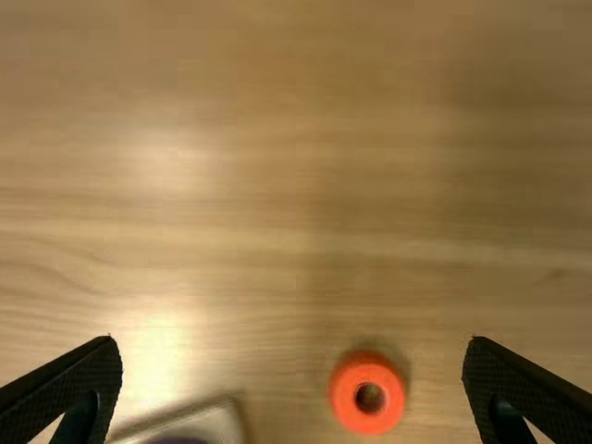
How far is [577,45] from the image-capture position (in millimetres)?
229

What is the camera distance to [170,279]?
0.222 m

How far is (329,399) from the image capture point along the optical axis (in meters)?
0.206

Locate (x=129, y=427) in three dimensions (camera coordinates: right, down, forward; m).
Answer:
(-0.097, 0.123, 0.214)

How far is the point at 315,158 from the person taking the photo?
0.227 m

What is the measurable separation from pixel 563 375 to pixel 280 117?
0.758 feet

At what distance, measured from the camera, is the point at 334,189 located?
8.84 inches

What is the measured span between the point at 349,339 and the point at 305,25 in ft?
0.667

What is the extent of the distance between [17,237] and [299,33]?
22.6 cm

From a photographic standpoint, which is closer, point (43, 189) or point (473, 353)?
point (473, 353)

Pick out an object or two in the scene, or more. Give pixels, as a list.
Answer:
- orange ring (345, 393)

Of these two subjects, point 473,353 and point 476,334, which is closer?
point 473,353

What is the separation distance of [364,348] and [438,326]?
4.6cm

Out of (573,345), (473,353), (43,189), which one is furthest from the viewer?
(43,189)

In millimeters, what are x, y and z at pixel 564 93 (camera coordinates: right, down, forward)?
(175, -83, 226)

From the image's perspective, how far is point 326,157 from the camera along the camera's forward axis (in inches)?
8.93

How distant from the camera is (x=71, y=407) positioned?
0.257ft

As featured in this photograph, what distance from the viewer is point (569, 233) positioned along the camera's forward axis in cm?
21.7
